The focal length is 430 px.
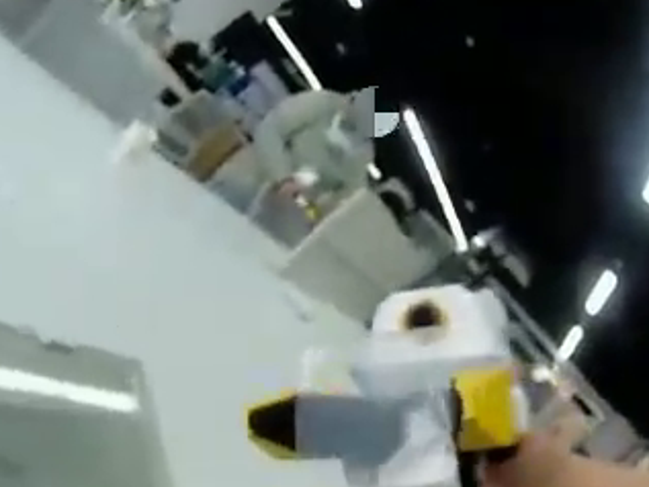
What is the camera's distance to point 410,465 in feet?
0.351

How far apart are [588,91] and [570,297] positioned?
9.285 ft

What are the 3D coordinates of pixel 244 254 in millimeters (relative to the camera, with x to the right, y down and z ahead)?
(-216, 26, 1166)

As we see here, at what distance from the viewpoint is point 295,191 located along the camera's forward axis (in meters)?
1.584

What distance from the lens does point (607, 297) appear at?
149.16 inches

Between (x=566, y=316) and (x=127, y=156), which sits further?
(x=566, y=316)

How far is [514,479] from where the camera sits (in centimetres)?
21.4

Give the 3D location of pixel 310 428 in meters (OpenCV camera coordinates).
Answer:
(-0.005, 0.053, 0.117)

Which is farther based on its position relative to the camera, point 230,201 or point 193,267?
point 230,201

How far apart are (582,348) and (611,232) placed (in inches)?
82.14

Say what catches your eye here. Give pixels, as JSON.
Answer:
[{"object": "open clear box", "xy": [62, 467]}]

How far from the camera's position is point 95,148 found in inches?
31.31

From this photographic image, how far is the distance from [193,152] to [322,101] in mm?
1662

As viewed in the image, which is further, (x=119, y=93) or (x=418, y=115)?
(x=418, y=115)

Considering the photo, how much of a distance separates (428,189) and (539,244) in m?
1.622

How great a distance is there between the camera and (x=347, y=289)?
156.8cm

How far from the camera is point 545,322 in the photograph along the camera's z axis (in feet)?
16.399

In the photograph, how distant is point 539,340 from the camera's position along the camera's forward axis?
4907 mm
